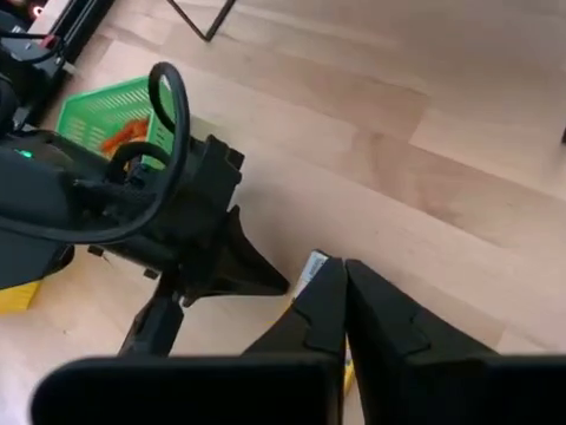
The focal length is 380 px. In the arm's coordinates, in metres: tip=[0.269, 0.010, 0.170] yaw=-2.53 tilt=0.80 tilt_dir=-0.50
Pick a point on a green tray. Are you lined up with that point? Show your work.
Green tray: pixel (116, 115)
Going straight down, the gripper lands at: (439, 316)
Error right in the picture ~ -0.343 m
Error up in the picture ~ 0.241 m
Picture right, in the arm's axes = (cos(yaw), sin(yaw)) = (cos(-2.53), sin(-2.53)) = (-0.819, -0.574)
Picture up, in the arm's axes = (-sin(yaw), cos(yaw)) = (0.574, -0.819)
Move = error right * picture right + error up * picture up = -0.343 * (-0.819, -0.574) + 0.241 * (0.574, -0.819) = (0.419, 0.000) m
Target = tip + move = (0.269, 0.010) + (0.419, 0.000) = (0.688, 0.010) m
Length of the move = sqrt(0.419**2 + 0.000**2) = 0.419 m
Lined up (within 0.02 m)? 0.419 >= 0.02, so no
